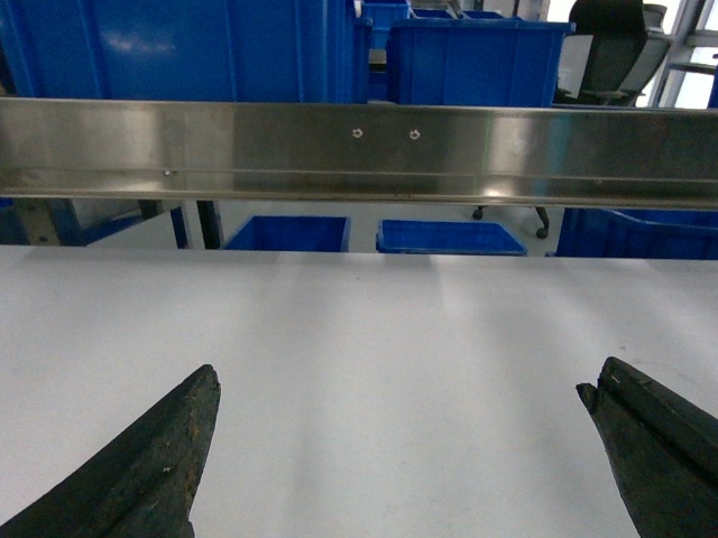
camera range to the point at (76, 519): 6.1 cm
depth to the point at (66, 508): 6.3 cm
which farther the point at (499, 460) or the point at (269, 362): the point at (269, 362)
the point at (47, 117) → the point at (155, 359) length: 26.0 cm
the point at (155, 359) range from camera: 39.6 cm
